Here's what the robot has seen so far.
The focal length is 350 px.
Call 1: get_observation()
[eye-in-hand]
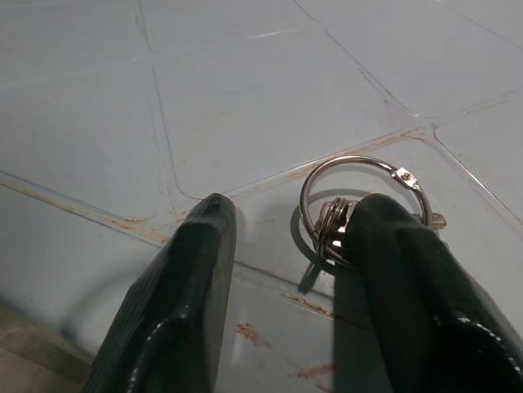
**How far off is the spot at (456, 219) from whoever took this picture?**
Roughly 0.120 m

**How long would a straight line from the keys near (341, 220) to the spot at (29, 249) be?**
Roughly 0.095 m

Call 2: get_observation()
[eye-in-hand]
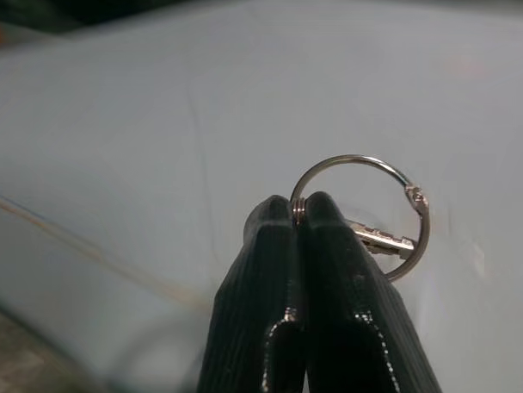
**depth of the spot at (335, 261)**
Roughly 0.067 m

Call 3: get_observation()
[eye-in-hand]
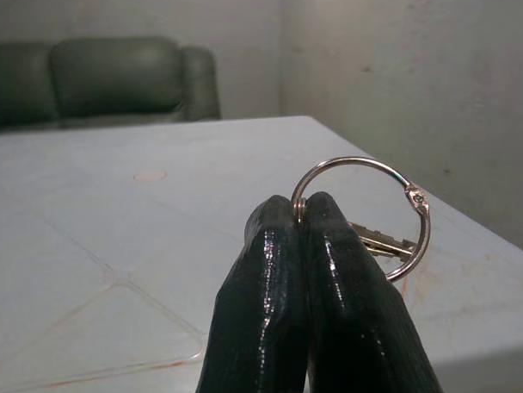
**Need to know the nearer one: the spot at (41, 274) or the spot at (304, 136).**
The spot at (41, 274)

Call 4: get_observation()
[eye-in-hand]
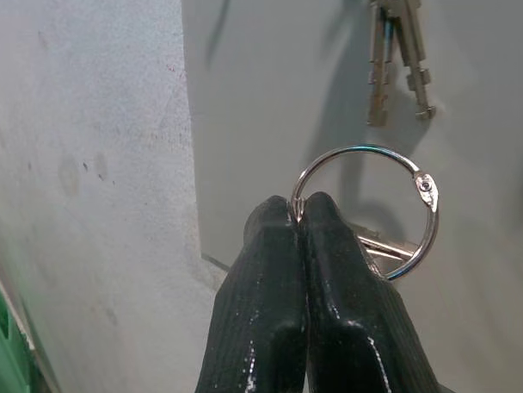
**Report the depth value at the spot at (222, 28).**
Roughly 0.145 m

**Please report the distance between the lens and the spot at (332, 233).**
Roughly 0.075 m

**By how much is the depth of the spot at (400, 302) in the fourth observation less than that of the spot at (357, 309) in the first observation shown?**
0.031 m

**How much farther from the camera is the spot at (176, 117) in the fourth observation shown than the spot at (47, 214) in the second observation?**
0.042 m

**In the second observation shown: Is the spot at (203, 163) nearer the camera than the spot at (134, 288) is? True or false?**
False

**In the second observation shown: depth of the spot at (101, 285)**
Roughly 0.121 m

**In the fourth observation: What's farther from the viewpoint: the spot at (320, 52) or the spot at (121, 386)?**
The spot at (121, 386)

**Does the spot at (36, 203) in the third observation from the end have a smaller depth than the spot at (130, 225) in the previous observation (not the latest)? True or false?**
True

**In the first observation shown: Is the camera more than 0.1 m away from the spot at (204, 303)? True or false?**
False

